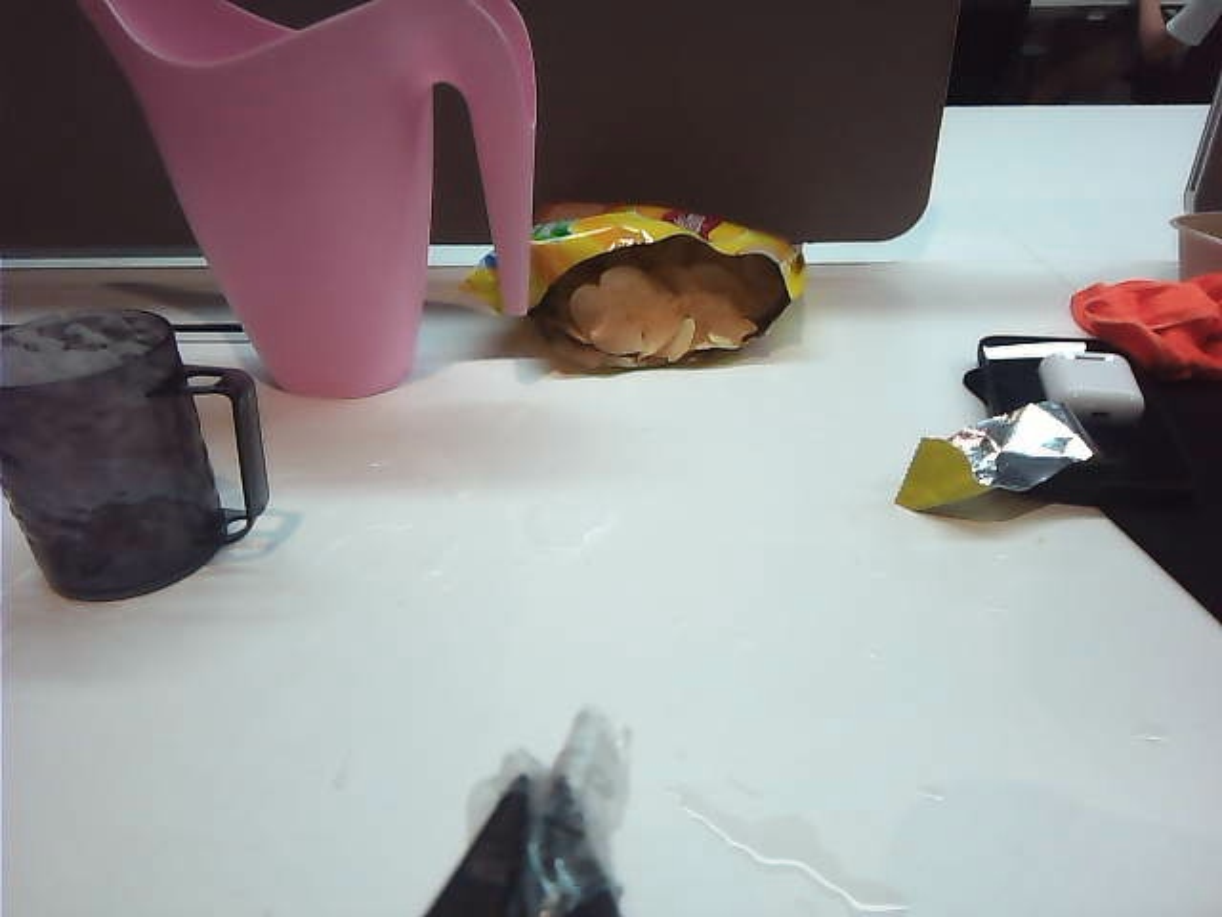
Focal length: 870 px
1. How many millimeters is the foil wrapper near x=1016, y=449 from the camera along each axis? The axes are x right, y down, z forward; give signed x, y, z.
(179, -3, 395)
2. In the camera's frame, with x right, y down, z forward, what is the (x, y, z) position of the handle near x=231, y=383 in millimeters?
(-158, -29, 354)
